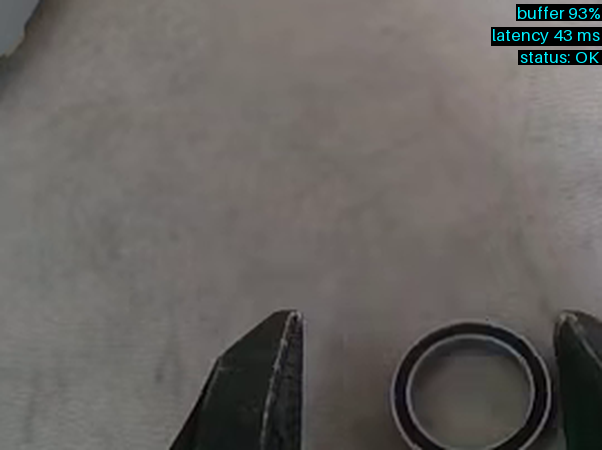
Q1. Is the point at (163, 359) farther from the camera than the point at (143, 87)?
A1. No

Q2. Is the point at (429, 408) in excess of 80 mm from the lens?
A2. Yes

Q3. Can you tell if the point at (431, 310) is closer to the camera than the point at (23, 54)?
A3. Yes

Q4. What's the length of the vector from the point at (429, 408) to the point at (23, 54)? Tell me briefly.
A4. Looks like 109 mm.

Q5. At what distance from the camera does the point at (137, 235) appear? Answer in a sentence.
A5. I'd say 141 mm.

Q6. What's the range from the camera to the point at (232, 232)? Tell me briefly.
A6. Approximately 136 mm.

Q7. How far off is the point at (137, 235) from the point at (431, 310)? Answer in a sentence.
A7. That's roughly 49 mm.

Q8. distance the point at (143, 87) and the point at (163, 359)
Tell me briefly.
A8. Somewhere around 55 mm.

